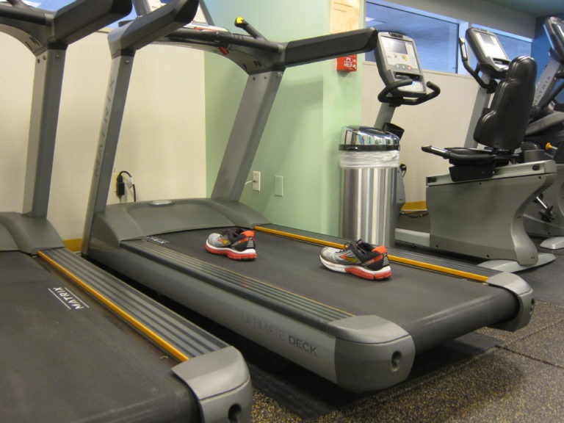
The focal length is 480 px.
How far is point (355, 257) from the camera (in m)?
1.781
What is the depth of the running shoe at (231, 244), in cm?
207.0
